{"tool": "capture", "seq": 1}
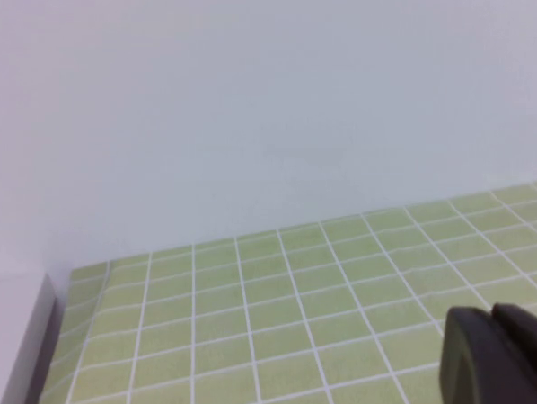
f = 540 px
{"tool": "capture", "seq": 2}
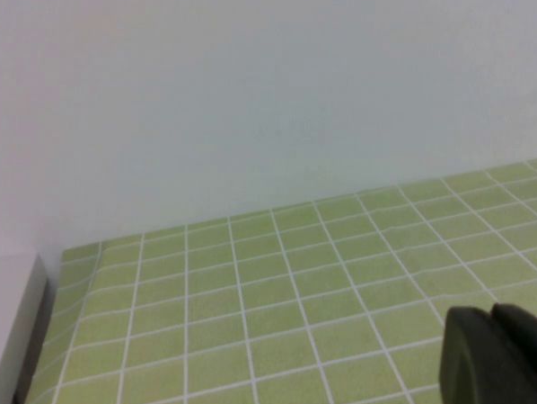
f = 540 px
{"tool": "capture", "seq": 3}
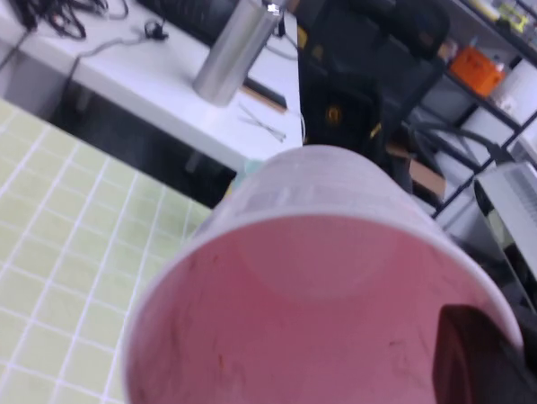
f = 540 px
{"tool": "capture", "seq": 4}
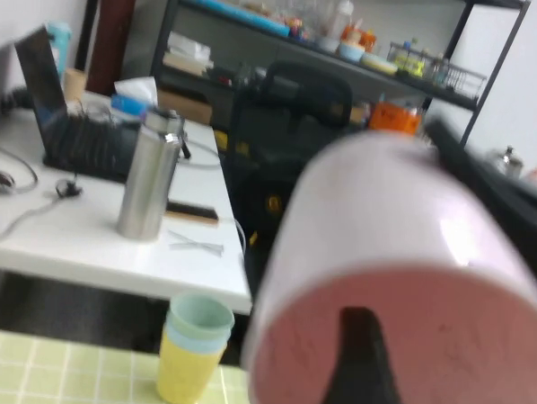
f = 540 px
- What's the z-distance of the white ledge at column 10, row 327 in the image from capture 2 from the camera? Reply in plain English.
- Estimated at 45.0 cm.
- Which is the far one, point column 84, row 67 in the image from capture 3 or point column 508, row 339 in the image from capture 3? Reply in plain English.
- My answer is point column 84, row 67 in the image from capture 3.
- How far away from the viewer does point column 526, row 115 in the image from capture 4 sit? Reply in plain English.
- Maybe 181.8 cm.
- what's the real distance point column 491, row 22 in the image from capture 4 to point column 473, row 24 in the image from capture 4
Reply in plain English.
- About 6.0 cm.
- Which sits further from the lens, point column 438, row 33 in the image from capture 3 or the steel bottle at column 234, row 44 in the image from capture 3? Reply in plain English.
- Point column 438, row 33 in the image from capture 3 is the farther one.
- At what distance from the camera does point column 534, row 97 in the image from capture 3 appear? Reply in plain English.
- It's about 257.8 cm away.
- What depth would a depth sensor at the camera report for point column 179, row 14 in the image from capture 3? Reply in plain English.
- I'd estimate 113.5 cm.
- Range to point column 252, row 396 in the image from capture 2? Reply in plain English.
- It's roughly 34.5 cm from the lens.
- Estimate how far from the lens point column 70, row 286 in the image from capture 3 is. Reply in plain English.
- 58.7 cm.
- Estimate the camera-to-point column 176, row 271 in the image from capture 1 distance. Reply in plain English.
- About 52.6 cm from the camera.
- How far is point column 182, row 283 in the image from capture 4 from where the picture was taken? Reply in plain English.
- Close to 57.2 cm.
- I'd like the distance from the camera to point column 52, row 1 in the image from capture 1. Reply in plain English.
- It's 43.9 cm away.
